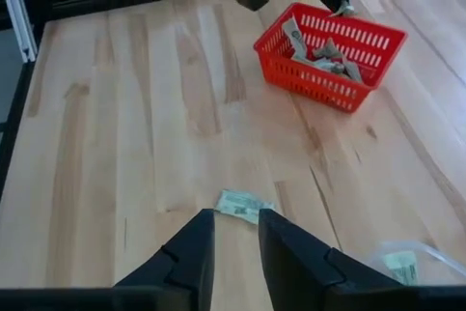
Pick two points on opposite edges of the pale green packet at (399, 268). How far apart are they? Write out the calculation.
Physical size ≈ 2.1 cm
Edge pixels: (389, 270), (417, 267)
Size in the image = √((417 − 389)² + (270 − 267)²) = 28 px
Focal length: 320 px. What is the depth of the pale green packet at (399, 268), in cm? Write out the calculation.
Distance from the camera = focal length × physical size / size in the image = 320 × 2.1 / 28 = 24.0 cm
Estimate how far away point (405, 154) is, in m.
0.348
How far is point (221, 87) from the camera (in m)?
0.432
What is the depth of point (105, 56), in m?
0.497
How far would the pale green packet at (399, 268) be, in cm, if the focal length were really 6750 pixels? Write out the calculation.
Distance from the camera = focal length × physical size / size in the image = 6750 × 2.1 / 28 = 506.2 cm
